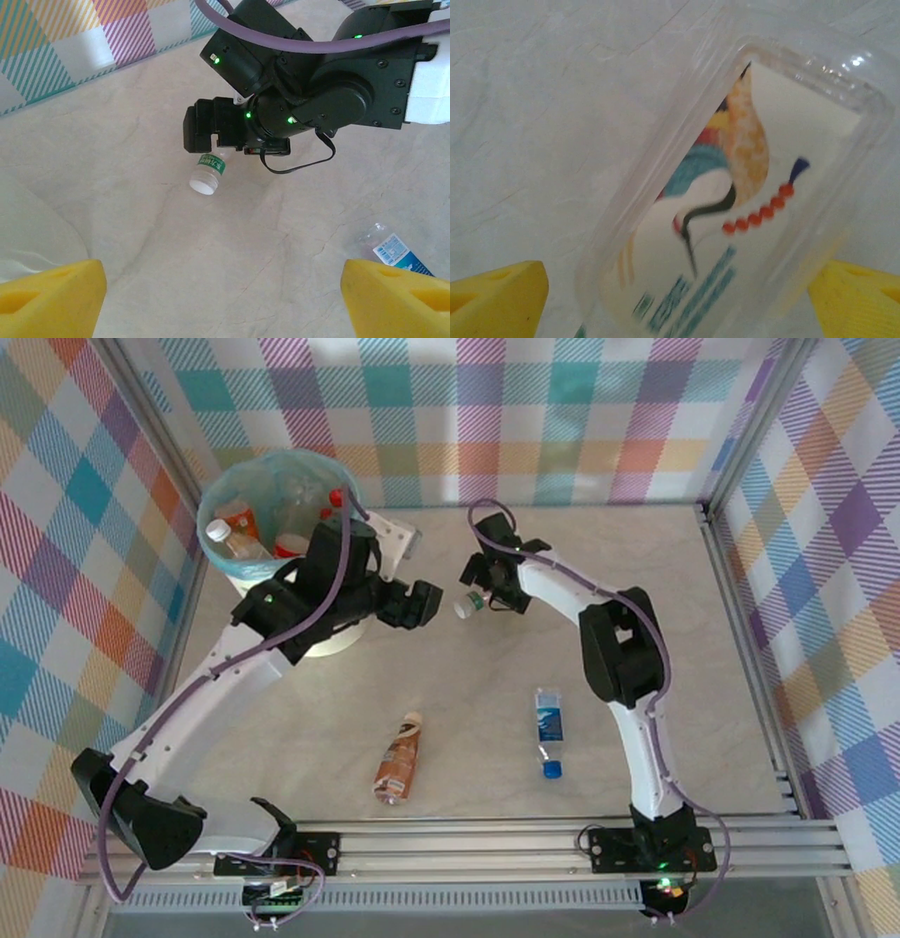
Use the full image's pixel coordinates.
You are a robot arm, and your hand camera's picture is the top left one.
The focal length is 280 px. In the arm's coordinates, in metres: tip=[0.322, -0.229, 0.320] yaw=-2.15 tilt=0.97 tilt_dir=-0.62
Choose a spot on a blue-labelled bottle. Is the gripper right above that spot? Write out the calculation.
Blue-labelled bottle: at (391, 248)
Going straight down, the gripper lands at: (208, 312)
Gap right in the picture ≈ 0.228 m
Gap up in the picture ≈ 0.069 m
Picture right, in the arm's axes = (cos(yaw), sin(yaw)) = (cos(-2.15), sin(-2.15)) = (-0.547, -0.837)
Picture up, in the arm's axes = (-sin(yaw), cos(yaw)) = (0.837, -0.547)
Move = gap right × picture right + gap up × picture up = 0.228 × (-0.547, -0.837) + 0.069 × (0.837, -0.547) = (-0.067, -0.229) m
Target = tip + move = (0.322, -0.229) + (-0.067, -0.229) = (0.255, -0.458) m
Distance to move = √((-0.067)² + (-0.229)²) = 0.239 m
Lined up (within 0.02 m)? 0.239 ≥ 0.02, so no
